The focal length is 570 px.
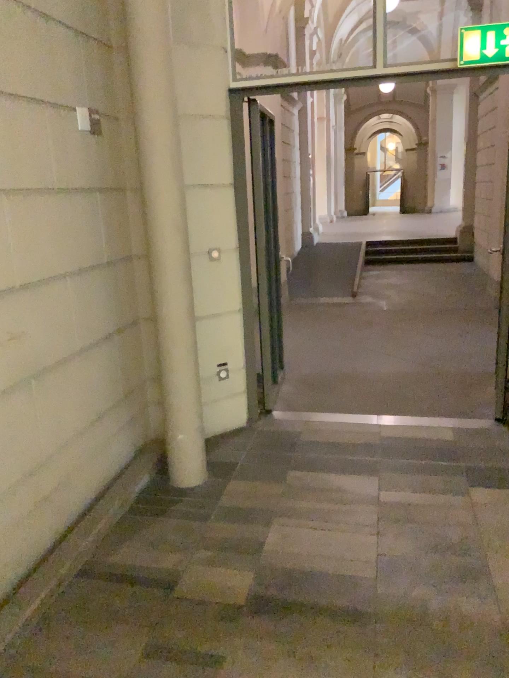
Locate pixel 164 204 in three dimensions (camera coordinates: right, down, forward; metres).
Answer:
(-0.44, -0.63, 2.79)

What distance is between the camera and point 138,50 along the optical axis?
2623mm

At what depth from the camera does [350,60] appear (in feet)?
10.9

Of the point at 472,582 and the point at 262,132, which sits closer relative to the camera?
the point at 472,582

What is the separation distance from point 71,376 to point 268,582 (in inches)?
52.8

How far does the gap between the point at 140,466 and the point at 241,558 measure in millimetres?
1123

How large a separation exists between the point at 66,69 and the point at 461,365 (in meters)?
3.70

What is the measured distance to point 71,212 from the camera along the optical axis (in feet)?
9.10

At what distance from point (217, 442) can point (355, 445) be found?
88 cm

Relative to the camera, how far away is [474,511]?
8.98ft

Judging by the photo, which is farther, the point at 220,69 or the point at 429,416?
the point at 429,416

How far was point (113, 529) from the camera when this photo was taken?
8.91 ft

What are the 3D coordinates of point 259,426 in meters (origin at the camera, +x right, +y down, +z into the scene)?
(0.04, 0.65, 3.89)

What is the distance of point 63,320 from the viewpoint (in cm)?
271

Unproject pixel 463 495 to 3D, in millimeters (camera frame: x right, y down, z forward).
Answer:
(1068, 831, 2875)

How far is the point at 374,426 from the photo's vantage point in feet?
12.3

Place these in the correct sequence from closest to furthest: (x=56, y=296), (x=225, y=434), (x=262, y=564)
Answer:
(x=262, y=564) → (x=56, y=296) → (x=225, y=434)

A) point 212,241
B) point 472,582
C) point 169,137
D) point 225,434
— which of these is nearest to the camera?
point 472,582

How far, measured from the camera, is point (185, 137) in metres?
3.30

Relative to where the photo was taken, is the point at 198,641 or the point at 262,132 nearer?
the point at 198,641

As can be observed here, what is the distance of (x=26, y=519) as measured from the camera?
2461mm

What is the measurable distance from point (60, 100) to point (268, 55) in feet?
4.49

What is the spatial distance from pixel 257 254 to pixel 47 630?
8.25 feet
